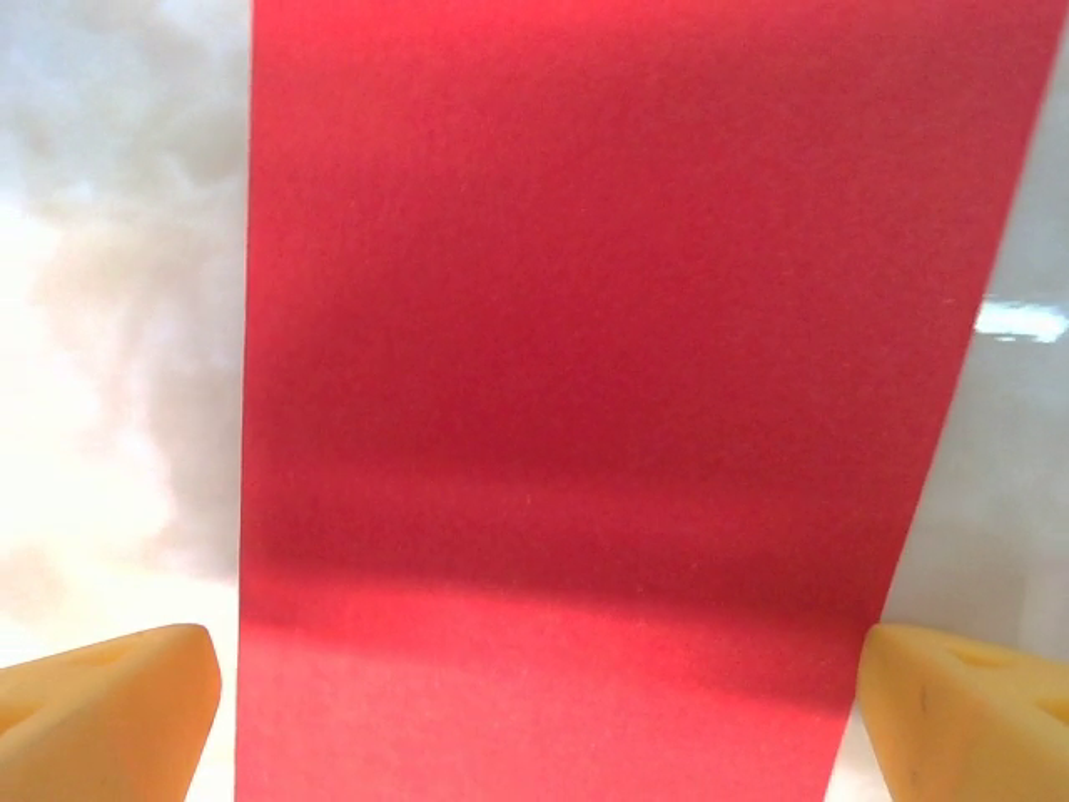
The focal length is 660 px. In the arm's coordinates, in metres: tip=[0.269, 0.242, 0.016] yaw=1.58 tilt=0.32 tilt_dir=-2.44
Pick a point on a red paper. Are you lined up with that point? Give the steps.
Red paper: pixel (618, 276)
Where the gripper would land: (549, 627)
Error right in the image ≈ 0.009 m
Error up in the image ≈ 0.053 m
Image right, in the arm's axes = (cos(yaw), sin(yaw)) = (cos(1.58), sin(1.58)) = (-0.009, 1.000)
Image up, in the arm's axes = (-sin(yaw), cos(yaw)) = (-1.000, -0.009)
Move = error right × image right + error up × image up = 0.009 × (-0.009, 1.000) + 0.053 × (-1.000, -0.009) = (-0.053, 0.009) m
Target = tip + move = (0.269, 0.242) + (-0.053, 0.009) = (0.216, 0.251) m
Length of the move = √((-0.053)² + 0.009²) = 0.054 m
Lined up (within 0.02 m)? 0.054 ≥ 0.02, so no
